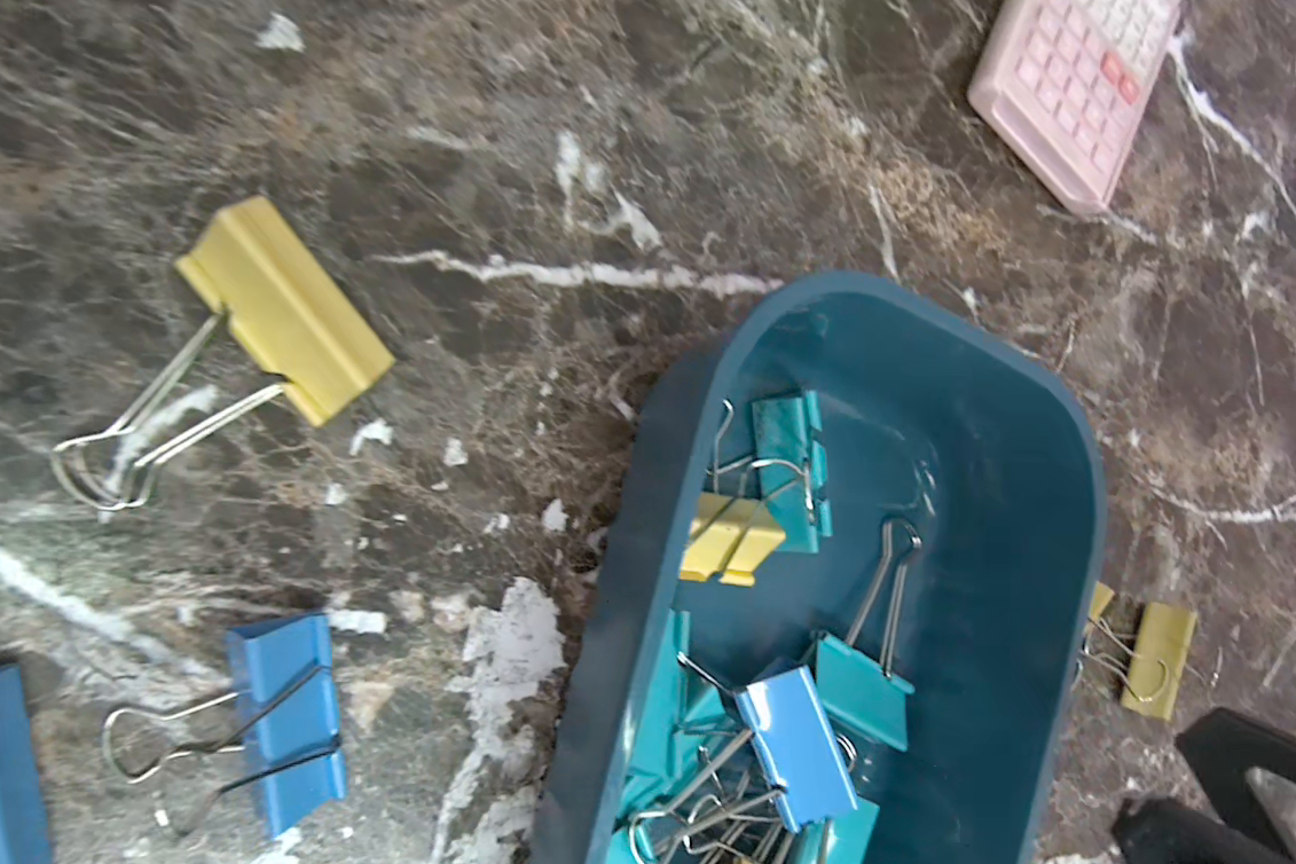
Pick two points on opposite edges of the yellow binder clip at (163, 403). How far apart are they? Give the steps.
Real size ≈ 8.3 cm
Endpoints: (62, 485), (326, 274)
Size in the image = √((326 - 62)² + (485 - 274)²) = 338 px
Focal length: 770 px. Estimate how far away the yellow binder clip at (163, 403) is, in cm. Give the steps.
Distance = focal length · real size / size in the image = 770 · 8.3 / 338 = 18.9 cm
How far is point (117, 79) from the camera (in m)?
0.192
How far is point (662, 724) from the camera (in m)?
0.240
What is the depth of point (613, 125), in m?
0.247
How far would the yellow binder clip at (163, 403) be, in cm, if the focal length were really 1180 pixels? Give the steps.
Distance = focal length · real size / size in the image = 1180 · 8.3 / 338 = 29.0 cm
